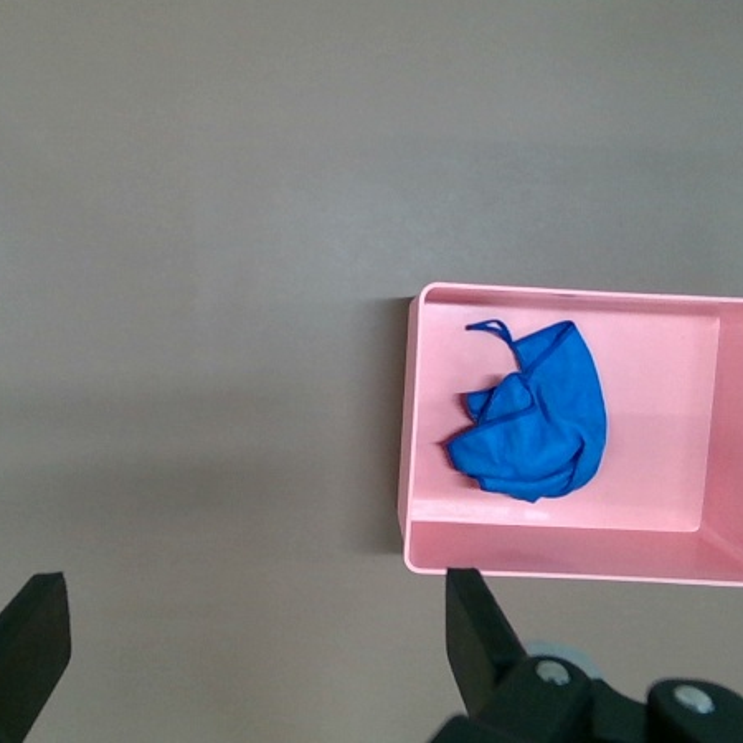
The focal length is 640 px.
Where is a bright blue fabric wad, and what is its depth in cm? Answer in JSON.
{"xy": [532, 446], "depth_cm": 58.0}
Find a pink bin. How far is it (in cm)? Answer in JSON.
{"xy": [689, 499], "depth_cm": 63.0}
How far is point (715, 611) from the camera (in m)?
0.641
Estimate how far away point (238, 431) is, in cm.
63.1
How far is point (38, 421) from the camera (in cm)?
63.1
